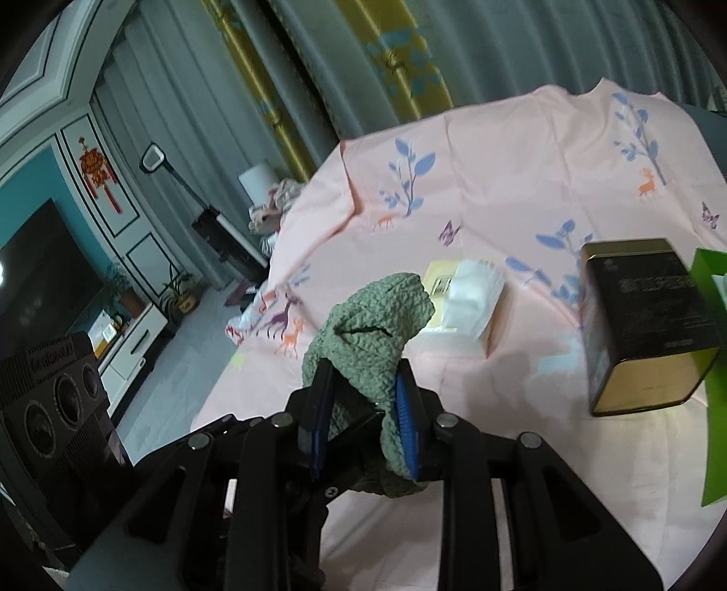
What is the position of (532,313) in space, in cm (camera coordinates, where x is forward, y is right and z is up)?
(28.7, 19.7, -1.7)

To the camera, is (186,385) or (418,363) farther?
(186,385)

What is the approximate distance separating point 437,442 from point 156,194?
226.5 cm

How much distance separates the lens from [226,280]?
196.4 centimetres

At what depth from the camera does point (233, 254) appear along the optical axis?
130.1 cm

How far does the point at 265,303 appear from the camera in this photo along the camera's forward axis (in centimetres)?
83.6

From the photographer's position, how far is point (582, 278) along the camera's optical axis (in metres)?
0.223

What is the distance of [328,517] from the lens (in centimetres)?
20.4

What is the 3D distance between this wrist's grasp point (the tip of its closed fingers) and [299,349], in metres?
0.294

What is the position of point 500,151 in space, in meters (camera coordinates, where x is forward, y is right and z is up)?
(0.473, 0.280, 0.305)

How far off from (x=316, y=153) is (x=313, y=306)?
0.809m

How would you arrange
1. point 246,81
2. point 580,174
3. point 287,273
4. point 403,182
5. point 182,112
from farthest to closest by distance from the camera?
point 182,112 → point 246,81 → point 287,273 → point 403,182 → point 580,174

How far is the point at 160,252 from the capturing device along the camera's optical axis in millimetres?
1863

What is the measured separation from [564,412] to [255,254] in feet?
4.763

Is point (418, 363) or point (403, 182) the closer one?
point (418, 363)

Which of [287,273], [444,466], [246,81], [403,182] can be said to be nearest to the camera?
[444,466]

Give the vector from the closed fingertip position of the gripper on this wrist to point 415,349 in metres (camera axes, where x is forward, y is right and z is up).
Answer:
(0.182, 0.057, -0.022)

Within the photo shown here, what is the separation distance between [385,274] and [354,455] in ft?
1.318

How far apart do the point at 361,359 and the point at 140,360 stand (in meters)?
2.140

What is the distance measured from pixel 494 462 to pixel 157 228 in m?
2.534

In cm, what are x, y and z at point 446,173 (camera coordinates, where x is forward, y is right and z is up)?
(54.8, 17.8, 27.0)

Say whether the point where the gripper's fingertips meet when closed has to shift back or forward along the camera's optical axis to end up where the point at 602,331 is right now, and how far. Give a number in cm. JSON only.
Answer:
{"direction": "forward", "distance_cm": 2.8}

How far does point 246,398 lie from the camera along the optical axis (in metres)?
0.378

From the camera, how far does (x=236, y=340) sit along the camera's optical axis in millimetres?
786

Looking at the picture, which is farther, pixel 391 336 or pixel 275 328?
pixel 275 328

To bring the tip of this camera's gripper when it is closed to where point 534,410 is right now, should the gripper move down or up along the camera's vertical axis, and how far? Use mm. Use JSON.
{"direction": "down", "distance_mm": 66}

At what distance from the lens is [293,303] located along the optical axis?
48.3cm
